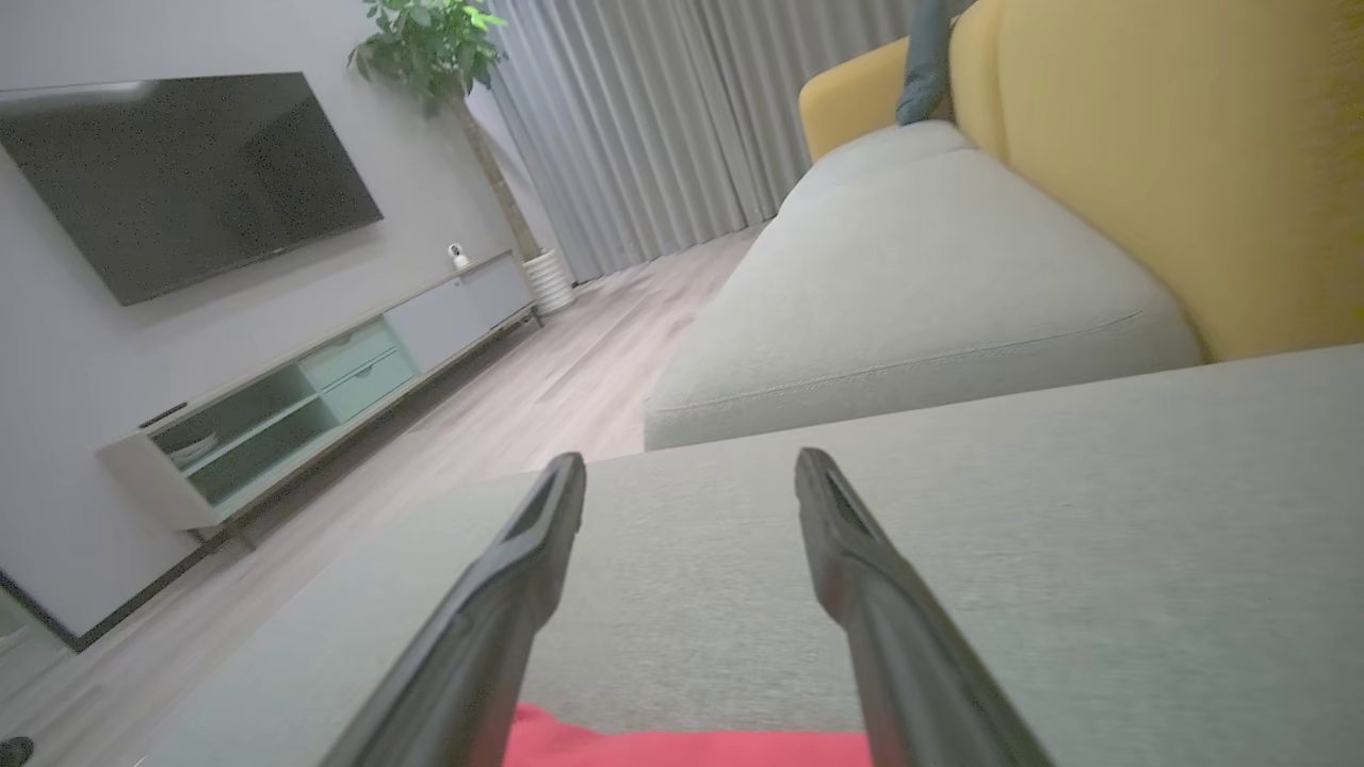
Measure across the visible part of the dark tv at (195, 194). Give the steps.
True size ≈ 77.6 cm
Endpoints: (156, 80), (222, 273)
Size in pixels = √((222 - 156)² + (273 - 80)²) = 204 px
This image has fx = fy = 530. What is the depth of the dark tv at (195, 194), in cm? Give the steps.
Distance = focal length × true size / size in pixels = 530 × 77.6 / 204 = 201.6 cm
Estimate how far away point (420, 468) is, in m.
1.871
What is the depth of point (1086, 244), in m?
0.552
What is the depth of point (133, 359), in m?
1.745
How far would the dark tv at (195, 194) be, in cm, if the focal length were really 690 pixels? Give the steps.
Distance = focal length × true size / size in pixels = 690 × 77.6 / 204 = 262.5 cm
